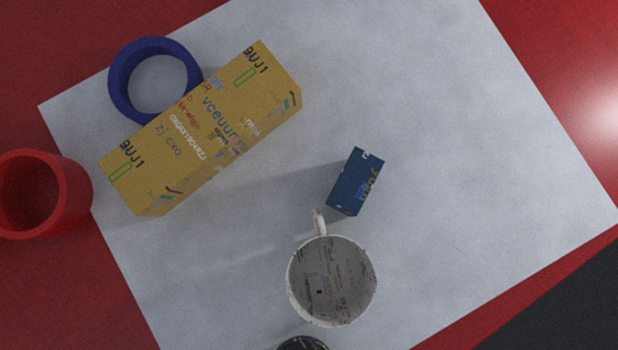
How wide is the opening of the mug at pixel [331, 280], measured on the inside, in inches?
Approx. 3.1 in

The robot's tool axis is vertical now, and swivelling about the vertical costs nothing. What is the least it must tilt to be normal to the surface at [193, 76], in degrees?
Approx. 0°

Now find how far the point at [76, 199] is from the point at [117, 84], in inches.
Approx. 5.1 in

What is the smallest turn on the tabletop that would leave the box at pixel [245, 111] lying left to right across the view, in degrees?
Approx. 38°

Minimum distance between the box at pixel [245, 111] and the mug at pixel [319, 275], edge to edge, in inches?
Approx. 3.8 in

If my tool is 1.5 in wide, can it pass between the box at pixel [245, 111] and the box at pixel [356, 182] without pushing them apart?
Yes

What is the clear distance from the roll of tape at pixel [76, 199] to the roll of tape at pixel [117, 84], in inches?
Approx. 3.0 in

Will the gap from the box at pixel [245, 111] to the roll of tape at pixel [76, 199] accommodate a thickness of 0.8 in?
Yes

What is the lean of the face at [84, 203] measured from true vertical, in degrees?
Approx. 0°

